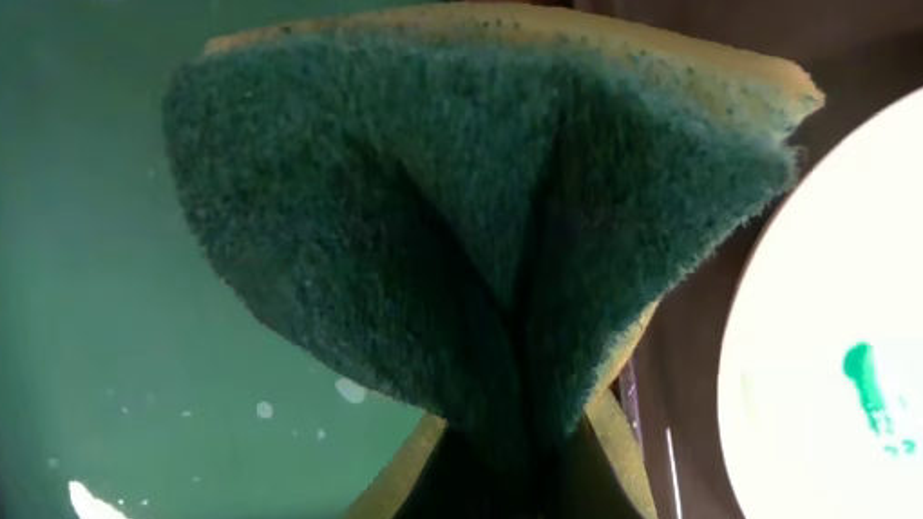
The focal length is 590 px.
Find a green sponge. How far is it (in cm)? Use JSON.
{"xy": [469, 170], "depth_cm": 6.6}
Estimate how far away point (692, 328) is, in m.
0.192
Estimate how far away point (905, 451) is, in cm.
19.5
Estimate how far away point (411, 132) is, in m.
0.066
